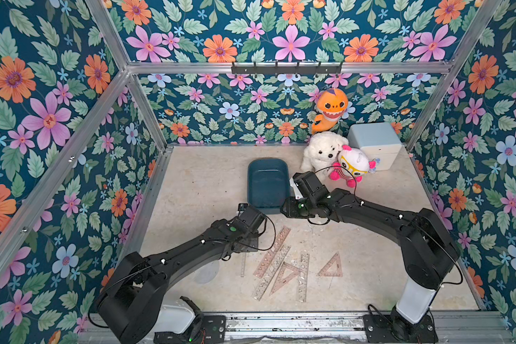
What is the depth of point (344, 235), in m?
0.946
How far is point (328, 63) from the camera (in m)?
0.957
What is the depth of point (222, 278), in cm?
85.1
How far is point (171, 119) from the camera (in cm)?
116.0
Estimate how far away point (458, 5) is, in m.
0.809
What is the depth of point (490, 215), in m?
0.820
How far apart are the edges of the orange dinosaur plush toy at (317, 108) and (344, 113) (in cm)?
10.5
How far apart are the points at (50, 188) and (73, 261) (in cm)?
25.2
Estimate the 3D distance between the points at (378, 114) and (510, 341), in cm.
86.5
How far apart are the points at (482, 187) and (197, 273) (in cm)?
98.6
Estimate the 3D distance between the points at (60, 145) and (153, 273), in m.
0.495
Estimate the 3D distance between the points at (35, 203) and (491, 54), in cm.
130.7
